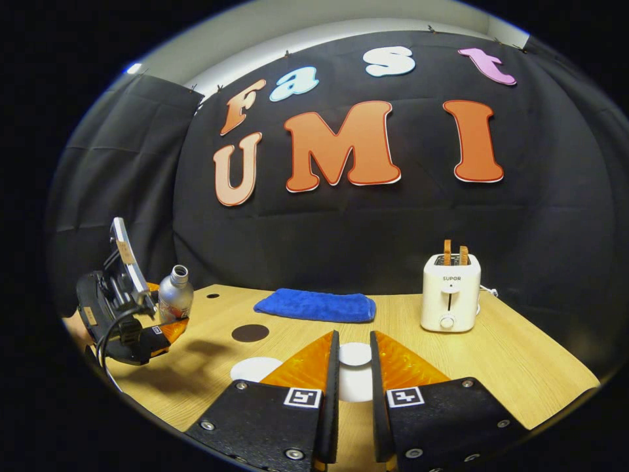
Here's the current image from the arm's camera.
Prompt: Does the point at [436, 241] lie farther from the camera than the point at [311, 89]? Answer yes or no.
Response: no

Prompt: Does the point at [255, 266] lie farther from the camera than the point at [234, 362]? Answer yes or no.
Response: yes

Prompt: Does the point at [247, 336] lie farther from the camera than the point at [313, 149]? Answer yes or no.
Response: no

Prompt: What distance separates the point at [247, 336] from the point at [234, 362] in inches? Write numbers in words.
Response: four inches

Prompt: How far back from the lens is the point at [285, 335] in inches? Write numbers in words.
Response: seventeen inches

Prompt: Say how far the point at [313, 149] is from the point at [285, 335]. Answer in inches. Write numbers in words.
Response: twenty-four inches

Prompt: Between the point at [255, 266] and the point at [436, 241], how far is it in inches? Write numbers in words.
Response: twenty-five inches

